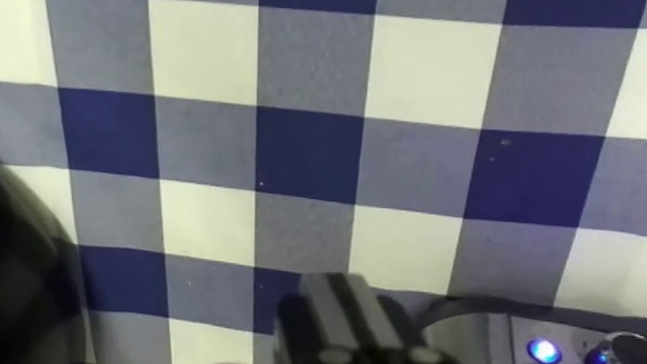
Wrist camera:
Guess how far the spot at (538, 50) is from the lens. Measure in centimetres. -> 29.0 cm.
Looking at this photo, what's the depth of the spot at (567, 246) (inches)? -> 12.9 in.
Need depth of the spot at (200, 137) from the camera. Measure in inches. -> 12.6 in.
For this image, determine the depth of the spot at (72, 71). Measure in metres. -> 0.310 m.
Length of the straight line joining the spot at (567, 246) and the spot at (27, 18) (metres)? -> 0.245 m.
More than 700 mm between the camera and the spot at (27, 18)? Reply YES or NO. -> NO.
